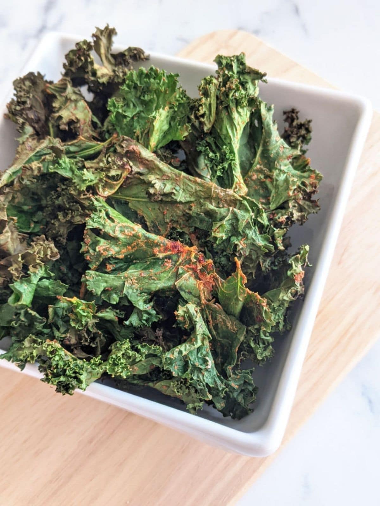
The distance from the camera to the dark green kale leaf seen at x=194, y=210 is 36.3 cm.
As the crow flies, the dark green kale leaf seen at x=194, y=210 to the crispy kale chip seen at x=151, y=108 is 5.7 cm.
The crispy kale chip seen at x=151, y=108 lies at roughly 38.0 cm from the camera.
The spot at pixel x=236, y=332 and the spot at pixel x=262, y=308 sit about 1.7 cm from each other.
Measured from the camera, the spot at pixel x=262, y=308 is 35.3 cm away.
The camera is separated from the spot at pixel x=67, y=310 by 35.2 cm.
